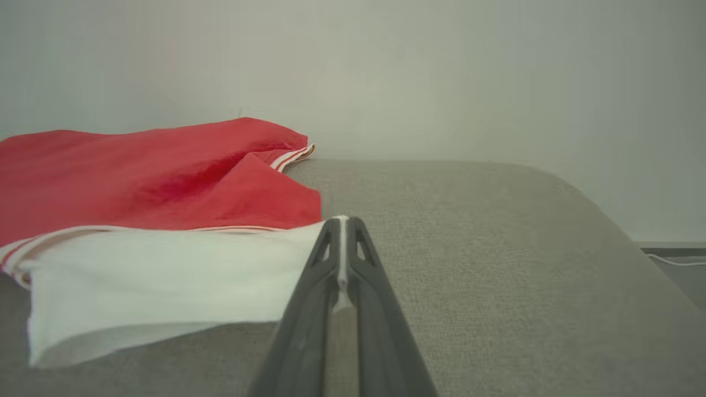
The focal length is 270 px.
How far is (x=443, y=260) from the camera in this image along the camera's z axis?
0.649 feet

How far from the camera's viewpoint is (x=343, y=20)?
12.66 inches

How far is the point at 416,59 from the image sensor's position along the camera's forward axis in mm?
342

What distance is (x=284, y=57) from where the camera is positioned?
35.5 centimetres

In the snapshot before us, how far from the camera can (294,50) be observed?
0.349 meters

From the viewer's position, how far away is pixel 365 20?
1.046 feet

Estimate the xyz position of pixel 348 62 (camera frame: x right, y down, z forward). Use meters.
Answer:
(-0.005, -0.175, 0.353)

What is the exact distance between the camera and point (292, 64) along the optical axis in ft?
1.182

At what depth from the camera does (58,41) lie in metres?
0.349

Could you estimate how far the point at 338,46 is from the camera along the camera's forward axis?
13.45 inches
